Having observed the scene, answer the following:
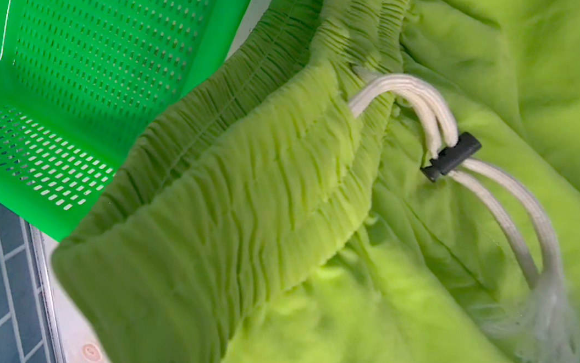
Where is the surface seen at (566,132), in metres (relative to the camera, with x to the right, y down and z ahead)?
(0.140, -0.026, 0.246)

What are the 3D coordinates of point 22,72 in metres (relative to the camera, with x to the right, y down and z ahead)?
(-0.268, -0.101, 0.311)

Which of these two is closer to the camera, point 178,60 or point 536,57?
point 536,57

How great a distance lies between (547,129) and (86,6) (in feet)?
1.114

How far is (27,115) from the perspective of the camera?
308mm

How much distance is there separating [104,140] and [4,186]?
0.332ft

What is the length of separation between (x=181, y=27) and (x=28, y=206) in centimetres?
18.1

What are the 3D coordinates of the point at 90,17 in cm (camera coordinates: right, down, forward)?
(-17.9, -13.8, 29.3)

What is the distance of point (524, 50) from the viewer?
24.3 cm

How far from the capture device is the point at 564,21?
0.240 m

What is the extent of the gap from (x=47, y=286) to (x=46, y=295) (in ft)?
0.042

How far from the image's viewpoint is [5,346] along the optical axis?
14.90 inches

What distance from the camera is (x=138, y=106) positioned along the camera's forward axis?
0.312 m

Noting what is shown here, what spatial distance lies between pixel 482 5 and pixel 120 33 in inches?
10.21

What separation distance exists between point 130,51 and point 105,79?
0.119ft

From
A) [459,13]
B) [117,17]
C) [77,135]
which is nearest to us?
[459,13]

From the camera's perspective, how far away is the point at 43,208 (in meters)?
0.242

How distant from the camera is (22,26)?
0.978 ft

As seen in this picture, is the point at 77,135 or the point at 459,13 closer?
the point at 459,13

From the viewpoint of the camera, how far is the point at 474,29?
0.776 feet

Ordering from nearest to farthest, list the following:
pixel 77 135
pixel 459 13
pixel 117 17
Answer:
1. pixel 459 13
2. pixel 117 17
3. pixel 77 135

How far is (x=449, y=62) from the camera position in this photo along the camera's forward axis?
0.235m
